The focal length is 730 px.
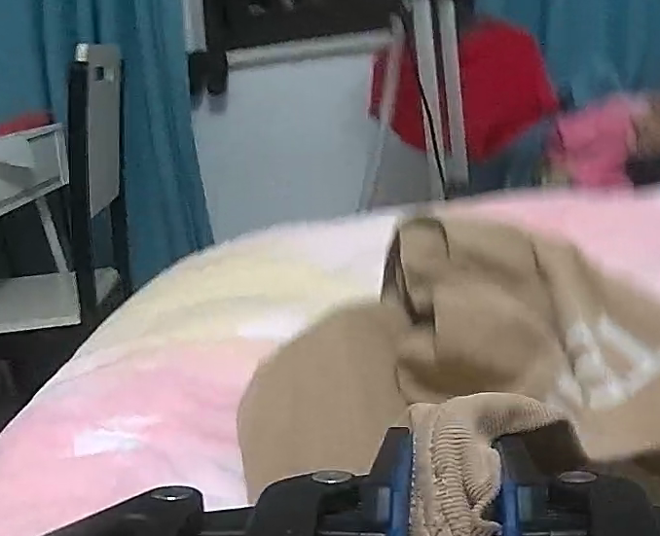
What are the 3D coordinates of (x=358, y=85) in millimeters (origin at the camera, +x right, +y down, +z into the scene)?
(69, -488, 1915)

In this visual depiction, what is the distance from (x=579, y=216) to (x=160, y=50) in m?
1.51

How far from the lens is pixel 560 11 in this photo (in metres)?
1.61

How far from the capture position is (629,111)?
1459 millimetres

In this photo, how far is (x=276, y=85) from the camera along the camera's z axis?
1.95 m

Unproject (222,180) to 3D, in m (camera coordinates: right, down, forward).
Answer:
(-0.306, -0.245, 2.044)

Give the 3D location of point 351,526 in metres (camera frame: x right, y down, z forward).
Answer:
(0.002, 0.036, 0.096)

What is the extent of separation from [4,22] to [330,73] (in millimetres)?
1010

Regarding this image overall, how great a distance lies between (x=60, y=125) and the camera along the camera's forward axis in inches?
75.39

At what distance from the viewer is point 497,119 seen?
1474 mm

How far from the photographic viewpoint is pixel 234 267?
651mm

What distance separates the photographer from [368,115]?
192.6 centimetres

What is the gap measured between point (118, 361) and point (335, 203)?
5.067 ft

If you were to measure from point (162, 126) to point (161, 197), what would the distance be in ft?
0.64

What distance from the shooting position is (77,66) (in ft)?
4.58

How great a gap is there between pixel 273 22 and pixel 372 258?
1.57 metres

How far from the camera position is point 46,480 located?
0.36 m
